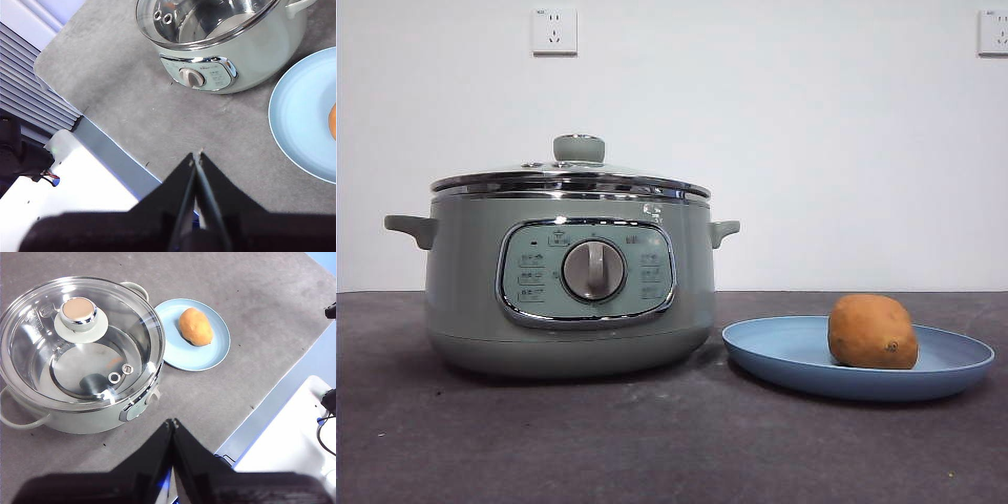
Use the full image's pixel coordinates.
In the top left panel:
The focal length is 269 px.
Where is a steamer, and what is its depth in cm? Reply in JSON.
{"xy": [228, 43], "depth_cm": 33.9}
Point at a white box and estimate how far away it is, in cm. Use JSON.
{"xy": [65, 186], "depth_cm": 51.1}
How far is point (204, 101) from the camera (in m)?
0.47
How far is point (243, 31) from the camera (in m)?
0.33
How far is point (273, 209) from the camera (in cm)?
34.9
